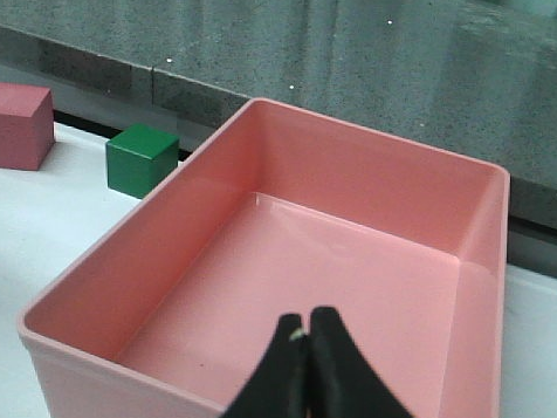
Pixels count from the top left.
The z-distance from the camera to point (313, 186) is 55.4 cm.
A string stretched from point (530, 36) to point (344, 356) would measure 93.1 cm.
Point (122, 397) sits 28.6 cm from the camera.
